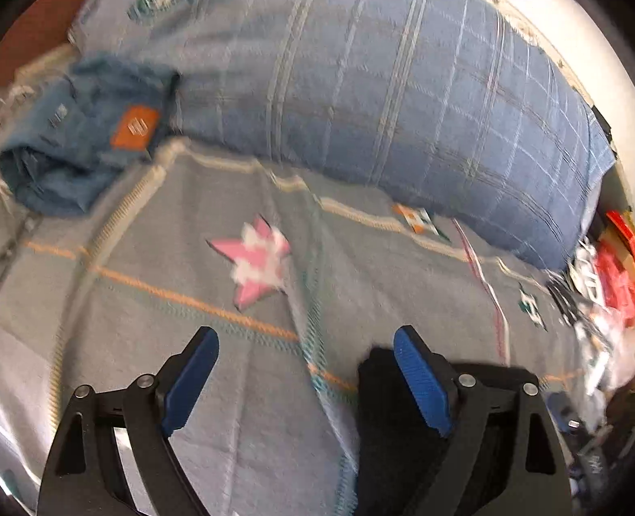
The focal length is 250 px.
how far away is point 187,257 from the camera in this shot
(in cm) Use a full sentence. The photo places point 187,257 at a depth of 19.1 cm.
What's the camera's distance to the blue plaid pillow near 398,100? (in cm) Use a full sentence. The camera's distance to the blue plaid pillow near 398,100 comes out to 30.0 cm.
Let me know the depth of point 448,137. (in cm) Use a full sentence. Point 448,137 sits 32.4 cm from the camera.
So how far away from us is point 358,150 in this picture? (in cm) Use a full sentence. From the viewpoint of this photo, point 358,150 is 34.8 cm away.
Guess how far point 317,93 is from the lens. (in cm) Use a full sentence. Seen from the camera, point 317,93 lies at a depth of 29.9 cm.
From where this photo was taken, how far away is point 387,240? (in cm) Use a full sentence. Point 387,240 is at a depth of 28.0 cm.
